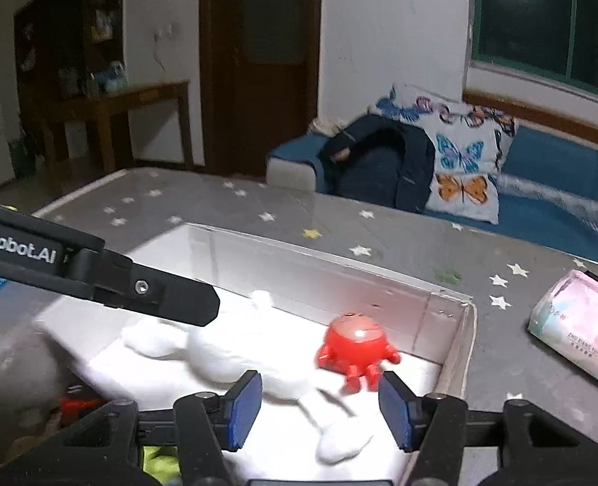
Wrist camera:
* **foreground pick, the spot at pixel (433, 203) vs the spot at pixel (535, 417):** The spot at pixel (535, 417).
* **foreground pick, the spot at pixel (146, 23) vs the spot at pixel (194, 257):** The spot at pixel (194, 257).
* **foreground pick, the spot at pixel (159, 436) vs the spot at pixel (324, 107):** The spot at pixel (159, 436).
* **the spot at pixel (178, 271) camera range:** 37.7cm.
